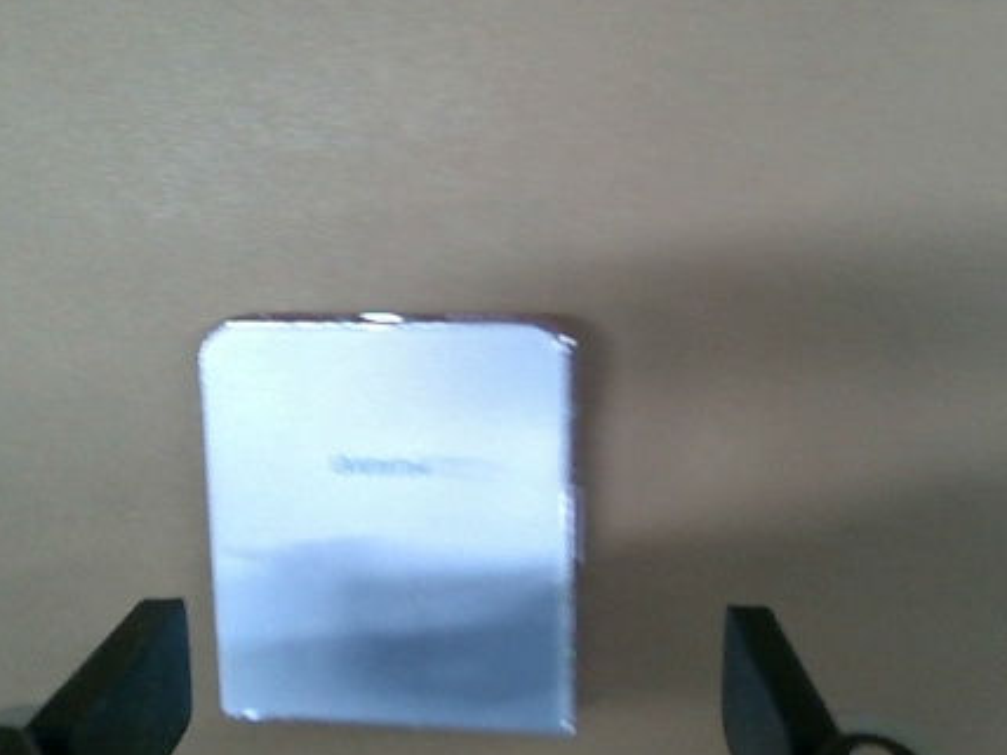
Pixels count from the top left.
[INFO] the phone measured width: 7 cm
[INFO] the phone distance from lens: 18 cm
